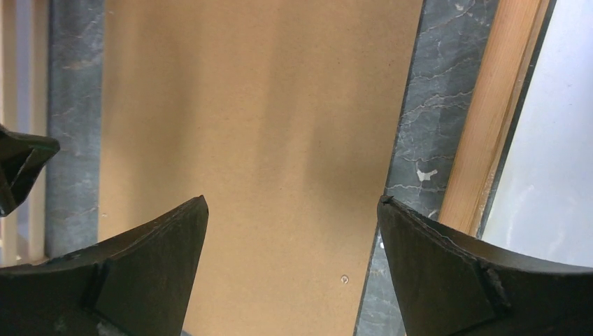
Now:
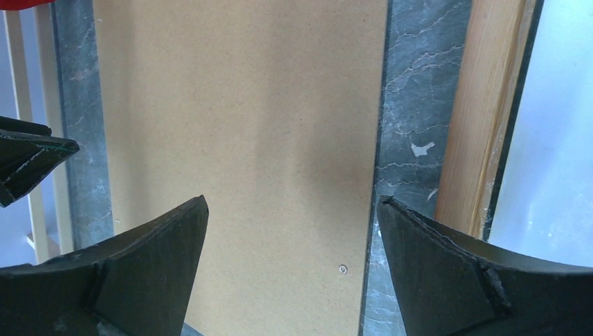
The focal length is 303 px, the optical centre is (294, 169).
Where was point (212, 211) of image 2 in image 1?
[213, 212]
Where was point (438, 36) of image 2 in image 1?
[448, 82]
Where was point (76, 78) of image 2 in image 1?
[71, 68]
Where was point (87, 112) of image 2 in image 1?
[81, 104]
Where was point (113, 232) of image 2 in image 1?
[97, 228]
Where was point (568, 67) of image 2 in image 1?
[548, 123]
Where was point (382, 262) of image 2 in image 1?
[381, 270]
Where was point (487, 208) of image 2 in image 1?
[477, 228]
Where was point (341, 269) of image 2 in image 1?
[343, 279]
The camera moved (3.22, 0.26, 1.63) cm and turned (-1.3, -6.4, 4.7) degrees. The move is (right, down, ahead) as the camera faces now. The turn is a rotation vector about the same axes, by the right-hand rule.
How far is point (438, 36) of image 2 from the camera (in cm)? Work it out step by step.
In image 1: (448, 82)
Lens distortion: small
With the camera's turn undone = (448, 82) rotated by (1.3, 6.4, -4.7) degrees = (486, 54)
Disparity in x = 486 - 438 = 48 px
Pixels from centre = 486 - 294 = 192 px
Depth = (focal length * move right - pixels from centre * move ahead) / disparity = (303 * 3.22 - 192 * 1.63) / 48 = (975.66 - 312.96) / 48 = 662.7 / 48 = 13.8 cm
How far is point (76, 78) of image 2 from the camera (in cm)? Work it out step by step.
In image 1: (71, 68)
Lens distortion: small
With the camera's turn undone = (71, 68) rotated by (1.3, 6.4, -4.7) degrees = (111, 84)
Disparity in x = 111 - 76 = 35 px
Pixels from centre = 111 - 294 = -183 px
Depth = (focal length * move right - pixels from centre * move ahead) / disparity = (303 * 3.22 - (-183) * 1.63) / 35 = (975.66 - (-298.29)) / 35 = 1273.95 / 35 = 36.4 cm
